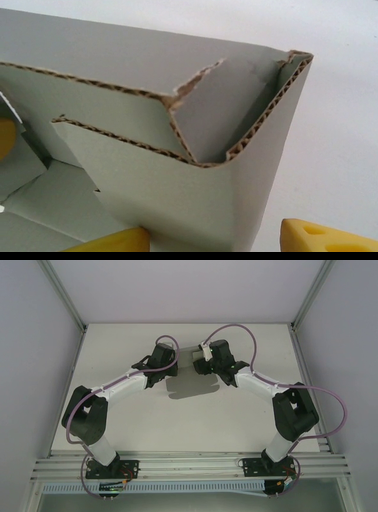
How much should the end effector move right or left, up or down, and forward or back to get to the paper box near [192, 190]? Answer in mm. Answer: left: 5 millimetres, up: 32 millimetres, back: 16 millimetres
